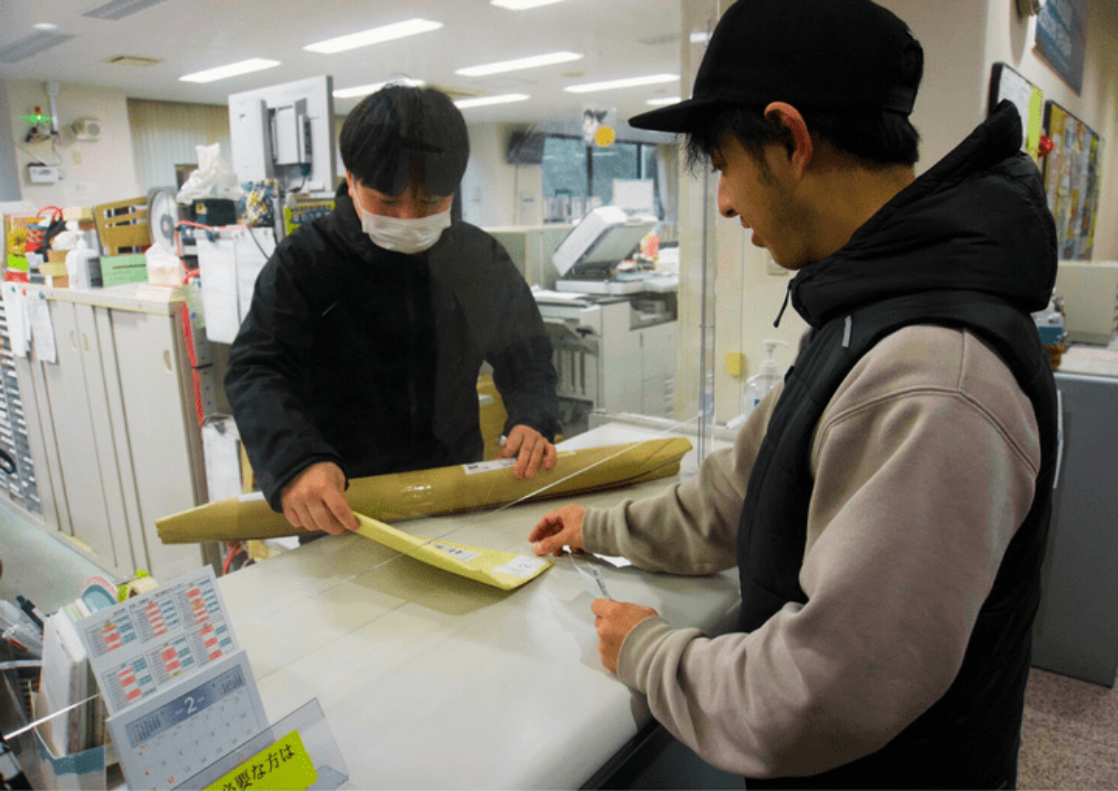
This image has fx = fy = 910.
### From this vantage point, how far off is the cardboard box? Tell me briefly.
4.7 feet.

### From this vantage point, how far off is the yellow envelope? Tell me briefly.
4.2 feet.

### From this vantage point, how far off is the calendar on counter? Tell me briefly.
2.9 feet.

### From this vantage point, how far off is the white face mask? Tell me briefly.
4.2 feet.

### From this vantage point, how far off is the spot at <918, 644>? Tell me briefly.
2.8 feet.

### From this vantage point, how far off is the spot at <472, 210>? Tell me briefly.
4.3 feet.

### Determine the distance from the white face mask seen at <404, 230> to the yellow envelope seen at <458, 557>. Tell me briefly.
approx 1.5 feet

### Relative to the camera, is the spot at <916, 415> farther off than the spot at <584, 533>? Answer yes or no.
no

